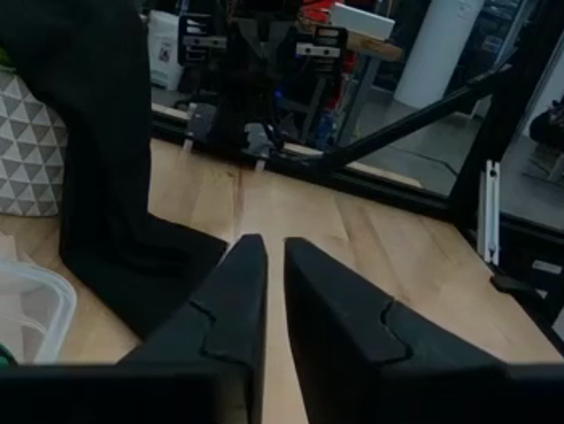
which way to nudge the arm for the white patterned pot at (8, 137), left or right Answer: left
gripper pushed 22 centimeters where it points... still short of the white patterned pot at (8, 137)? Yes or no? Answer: yes
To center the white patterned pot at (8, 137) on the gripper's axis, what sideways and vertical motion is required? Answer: 19.5 centimeters to the left, 6.3 centimeters down
